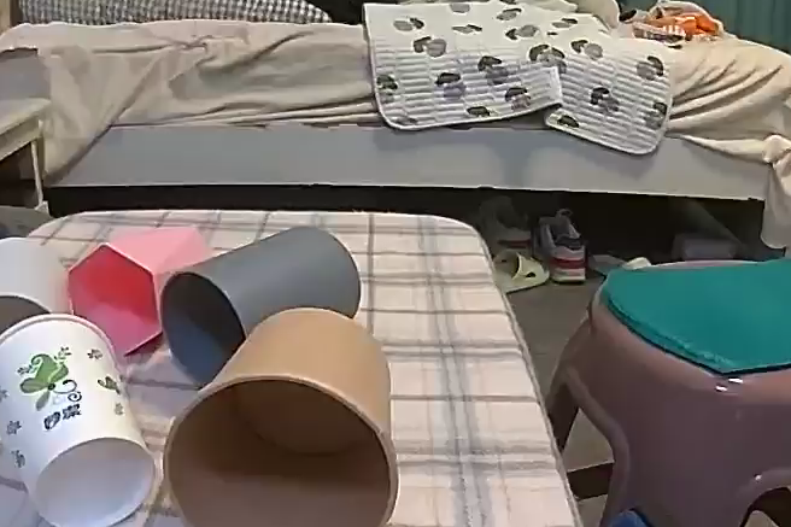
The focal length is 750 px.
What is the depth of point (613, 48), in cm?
147.2
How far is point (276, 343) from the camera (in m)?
0.297
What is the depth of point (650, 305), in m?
0.581
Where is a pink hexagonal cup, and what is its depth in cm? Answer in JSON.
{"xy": [115, 284], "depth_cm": 42.9}
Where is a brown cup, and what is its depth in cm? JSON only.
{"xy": [282, 468], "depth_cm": 33.0}
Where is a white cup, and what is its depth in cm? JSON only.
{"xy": [47, 376], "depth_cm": 30.5}
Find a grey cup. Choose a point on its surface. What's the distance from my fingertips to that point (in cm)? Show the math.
Where the fingertips would meet: at (304, 491), depth: about 12.9 cm
Grey cup: at (302, 267), depth: about 41.3 cm
Forward = object depth - fingertip depth = 41.3 - 12.9 = 28.4 cm
Right of the fingertips: about 0.1 cm
Down from the fingertips: about -4.7 cm
Total distance = sqrt(forward^2 + right^2 + down^2) = sqrt(28.4^2 + 0.1^2 + (-4.7)^2) = 28.8 cm
